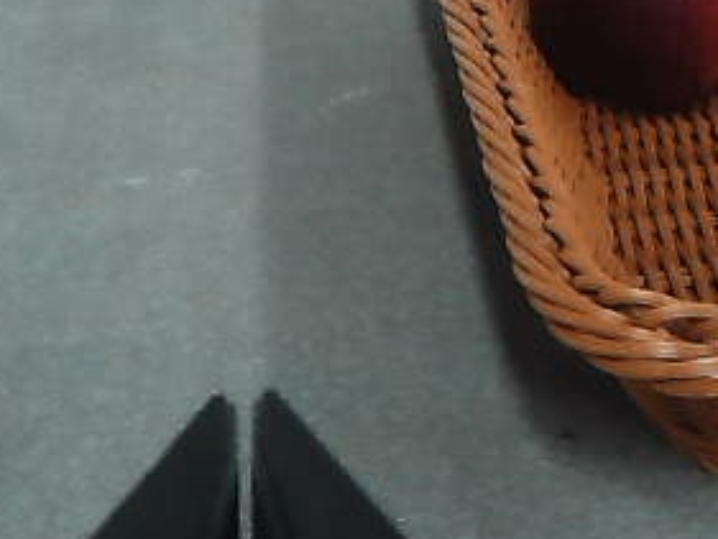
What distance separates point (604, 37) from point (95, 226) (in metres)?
0.16

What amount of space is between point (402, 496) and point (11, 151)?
201 mm

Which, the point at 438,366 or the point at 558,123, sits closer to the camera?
the point at 438,366

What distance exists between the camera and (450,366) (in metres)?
0.30

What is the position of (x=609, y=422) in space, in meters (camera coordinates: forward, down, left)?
(0.280, 0.035, -0.057)

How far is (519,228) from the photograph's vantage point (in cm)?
24.7

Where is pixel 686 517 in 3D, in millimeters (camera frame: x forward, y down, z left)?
(259, 51, -68)

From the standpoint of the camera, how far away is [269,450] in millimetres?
109

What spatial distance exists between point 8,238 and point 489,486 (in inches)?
6.69

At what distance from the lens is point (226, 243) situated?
0.34m

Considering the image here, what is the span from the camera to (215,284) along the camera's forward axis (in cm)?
32.9

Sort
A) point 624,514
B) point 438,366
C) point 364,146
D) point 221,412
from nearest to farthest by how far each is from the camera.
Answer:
1. point 221,412
2. point 624,514
3. point 438,366
4. point 364,146

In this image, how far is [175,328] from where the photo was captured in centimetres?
31.6

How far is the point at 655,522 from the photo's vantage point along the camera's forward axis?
0.850 ft

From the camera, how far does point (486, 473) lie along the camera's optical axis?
0.890ft

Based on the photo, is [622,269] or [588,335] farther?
[622,269]

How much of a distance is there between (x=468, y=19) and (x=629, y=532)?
0.447 feet

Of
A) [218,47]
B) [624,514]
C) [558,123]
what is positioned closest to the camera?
[624,514]

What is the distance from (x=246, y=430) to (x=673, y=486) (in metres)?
0.10

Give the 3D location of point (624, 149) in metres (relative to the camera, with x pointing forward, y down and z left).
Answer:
(0.342, -0.035, -0.076)

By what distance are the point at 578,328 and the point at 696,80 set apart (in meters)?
0.14

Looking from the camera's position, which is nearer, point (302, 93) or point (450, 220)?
point (450, 220)

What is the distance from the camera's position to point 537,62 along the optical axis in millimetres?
350
